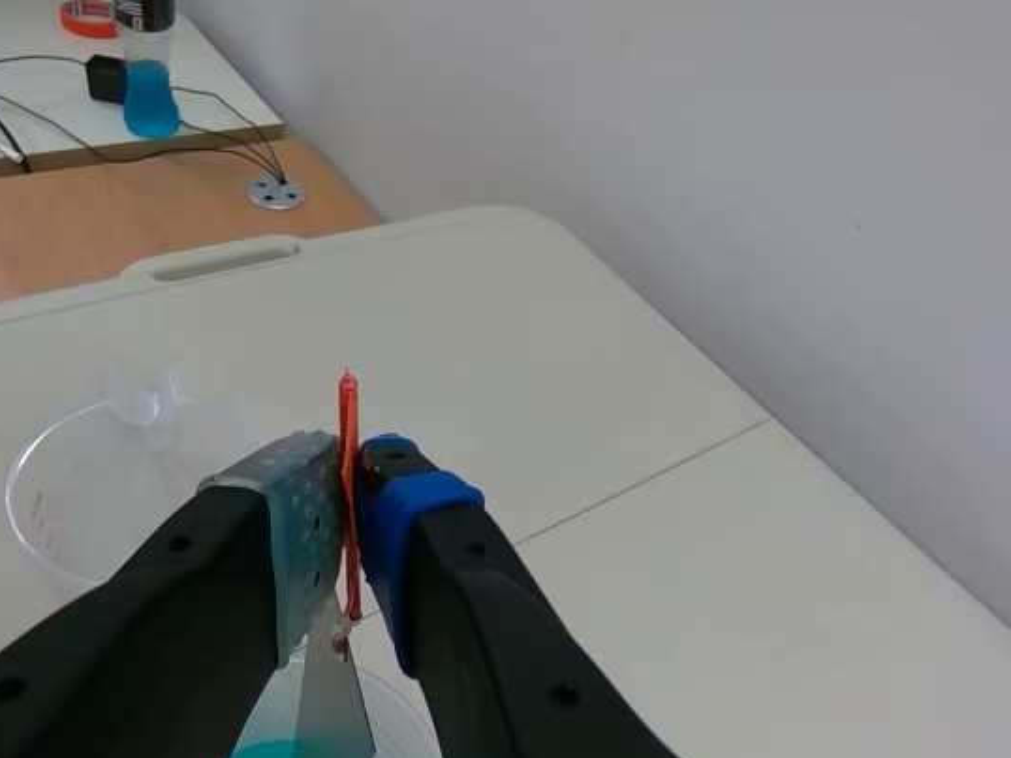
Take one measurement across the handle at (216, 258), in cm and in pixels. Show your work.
Actual size: about 12.3 cm
Opposite edges: (130, 276), (302, 242)
Size in pixels = sqrt((302 - 130)^2 + (276 - 242)^2) = 175 px
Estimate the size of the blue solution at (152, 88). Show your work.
Actual size: about 9.1 cm
Opposite edges: (152, 61), (152, 138)
Size in pixels = 138 - 61 = 77 px
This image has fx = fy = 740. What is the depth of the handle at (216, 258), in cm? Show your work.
Depth = focal length * actual size / size in pixels = 740 * 12.3 / 175 = 52.0 cm
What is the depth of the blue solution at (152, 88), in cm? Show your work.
Depth = focal length * actual size / size in pixels = 740 * 9.1 / 77 = 87.5 cm
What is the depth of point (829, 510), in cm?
47.2
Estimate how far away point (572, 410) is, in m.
0.487
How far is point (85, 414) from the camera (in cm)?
29.5
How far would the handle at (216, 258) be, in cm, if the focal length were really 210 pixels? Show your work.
Depth = focal length * actual size / size in pixels = 210 * 12.3 / 175 = 14.8 cm
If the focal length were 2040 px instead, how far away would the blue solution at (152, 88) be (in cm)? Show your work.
Depth = focal length * actual size / size in pixels = 2040 * 9.1 / 77 = 241.1 cm
